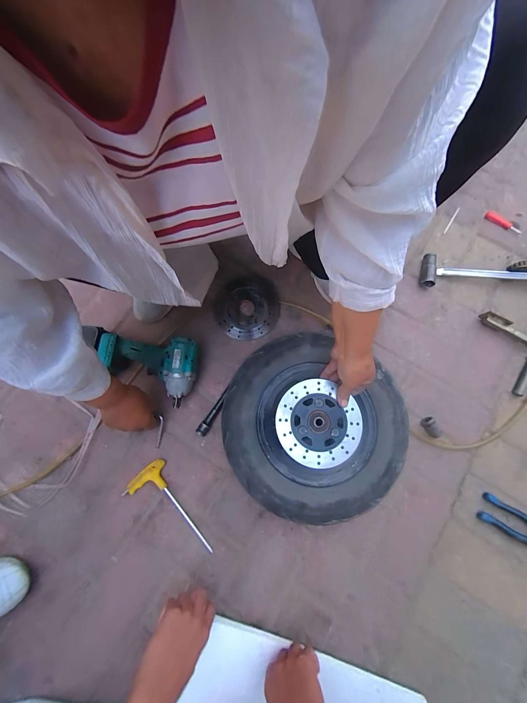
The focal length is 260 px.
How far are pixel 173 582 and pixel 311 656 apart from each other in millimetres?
266

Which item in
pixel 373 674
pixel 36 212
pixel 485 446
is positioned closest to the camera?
pixel 36 212

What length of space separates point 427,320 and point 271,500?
1.722 feet

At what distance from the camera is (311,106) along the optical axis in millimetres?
129

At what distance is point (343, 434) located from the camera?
1.501ft

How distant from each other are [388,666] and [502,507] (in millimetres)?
357

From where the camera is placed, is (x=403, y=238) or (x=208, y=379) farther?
(x=208, y=379)

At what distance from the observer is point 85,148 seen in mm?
166

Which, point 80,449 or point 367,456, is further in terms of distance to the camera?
point 80,449

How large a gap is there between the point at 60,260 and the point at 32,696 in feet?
2.429

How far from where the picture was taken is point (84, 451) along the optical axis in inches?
21.31

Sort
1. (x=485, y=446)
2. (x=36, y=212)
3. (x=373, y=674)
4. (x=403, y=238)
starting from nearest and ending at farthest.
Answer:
(x=36, y=212)
(x=403, y=238)
(x=373, y=674)
(x=485, y=446)

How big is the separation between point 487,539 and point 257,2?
782 millimetres

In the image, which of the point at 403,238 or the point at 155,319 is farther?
the point at 155,319

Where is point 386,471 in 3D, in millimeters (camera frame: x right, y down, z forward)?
(216, 210, 453)

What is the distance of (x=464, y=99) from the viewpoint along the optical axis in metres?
0.192

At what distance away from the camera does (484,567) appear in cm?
49.5

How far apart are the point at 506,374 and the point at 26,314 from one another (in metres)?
0.868

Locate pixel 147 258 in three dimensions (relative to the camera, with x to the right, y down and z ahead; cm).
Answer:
(-13.4, -10.7, 29.7)

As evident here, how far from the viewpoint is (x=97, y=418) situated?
0.556m

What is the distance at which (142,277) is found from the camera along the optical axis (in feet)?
1.015

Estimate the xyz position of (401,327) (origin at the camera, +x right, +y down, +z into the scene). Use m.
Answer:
(0.318, -0.054, 0.595)

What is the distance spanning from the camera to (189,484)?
20.91 inches
